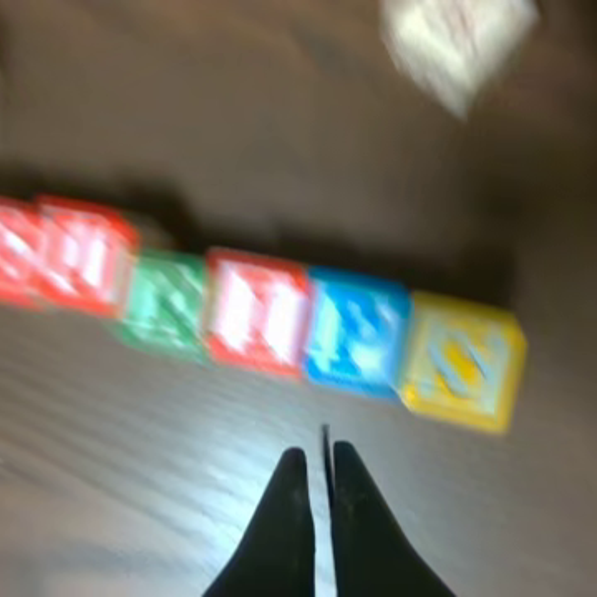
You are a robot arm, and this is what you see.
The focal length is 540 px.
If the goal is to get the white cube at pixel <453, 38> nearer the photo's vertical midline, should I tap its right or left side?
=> right
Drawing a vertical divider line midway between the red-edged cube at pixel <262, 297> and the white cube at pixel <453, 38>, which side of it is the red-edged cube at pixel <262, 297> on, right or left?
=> left
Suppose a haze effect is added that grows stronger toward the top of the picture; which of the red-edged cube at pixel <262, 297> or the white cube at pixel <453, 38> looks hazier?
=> the white cube
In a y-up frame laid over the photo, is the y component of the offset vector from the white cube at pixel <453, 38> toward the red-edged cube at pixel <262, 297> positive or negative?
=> negative
